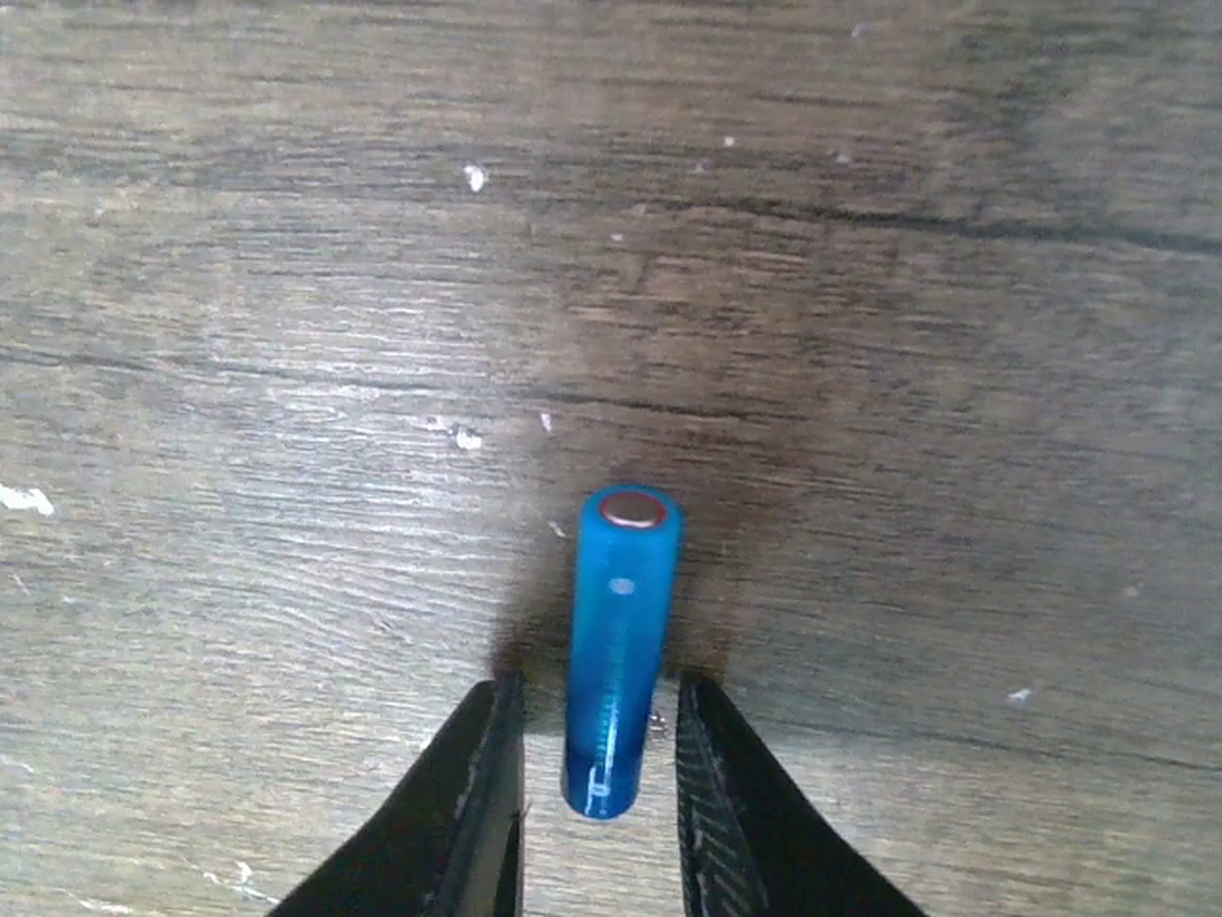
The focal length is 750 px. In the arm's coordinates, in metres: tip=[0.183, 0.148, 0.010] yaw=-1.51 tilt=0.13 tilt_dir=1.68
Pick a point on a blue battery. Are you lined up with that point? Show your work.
Blue battery: at (621, 640)
Going straight down, the gripper lands at: (619, 727)
Error right in the picture ≈ 0.001 m
Error up in the picture ≈ 0.019 m
Picture right, in the arm's axes = (cos(yaw), sin(yaw)) = (cos(-1.51), sin(-1.51)) = (0.061, -0.998)
Picture up, in the arm's axes = (-sin(yaw), cos(yaw)) = (0.998, 0.061)
Move = error right * picture right + error up * picture up = 0.001 * (0.061, -0.998) + 0.019 * (0.998, 0.061) = (0.019, 0.000) m
Goal = tip + move = (0.183, 0.148) + (0.019, 0.000) = (0.202, 0.148) m
Distance to move = sqrt(0.019^2 + 0.000^2) = 0.019 m
Lined up (within 0.02 m)? 0.019 < 0.02, so yes
